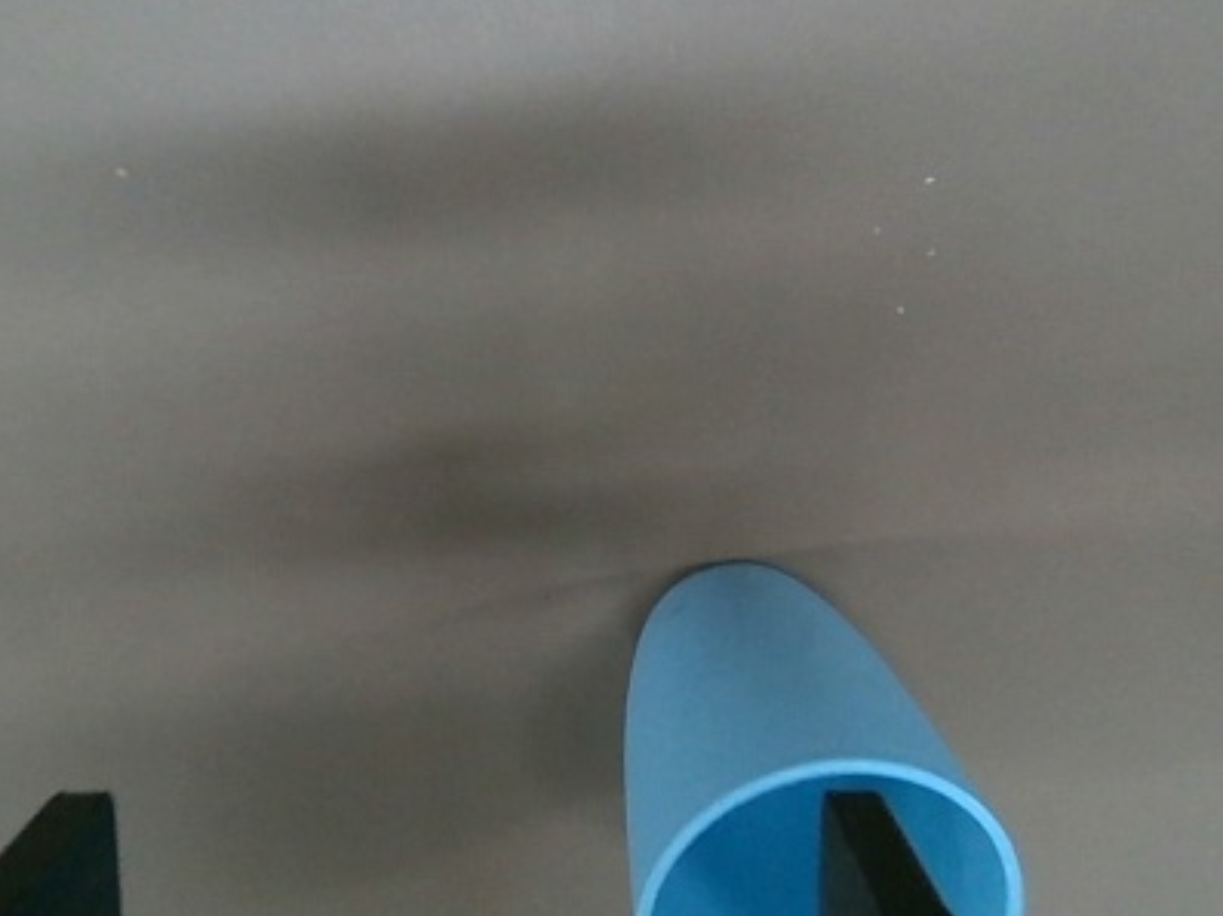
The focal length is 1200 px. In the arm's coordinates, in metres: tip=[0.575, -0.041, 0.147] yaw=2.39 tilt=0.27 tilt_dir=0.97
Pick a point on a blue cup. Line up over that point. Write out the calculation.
Blue cup: pixel (766, 708)
Spot straight below the gripper: (481, 403)
Gap right in the picture ~ 0.059 m
Gap up in the picture ~ -0.038 m
Picture right, in the arm's axes = (cos(yaw), sin(yaw)) = (cos(2.39), sin(2.39)) = (-0.731, 0.683)
Picture up, in the arm's axes = (-sin(yaw), cos(yaw)) = (-0.683, -0.731)
Move = gap right * picture right + gap up * picture up = 0.059 * (-0.731, 0.683) + (-0.038) * (-0.683, -0.731) = (-0.017, 0.068) m
Target = tip + move = (0.575, -0.041) + (-0.017, 0.068) = (0.558, 0.027) m
Length of the move = sqrt((-0.017)**2 + 0.068**2) = 0.070 m
Lined up before moving (within 0.02 m)? 0.070 >= 0.02, so no
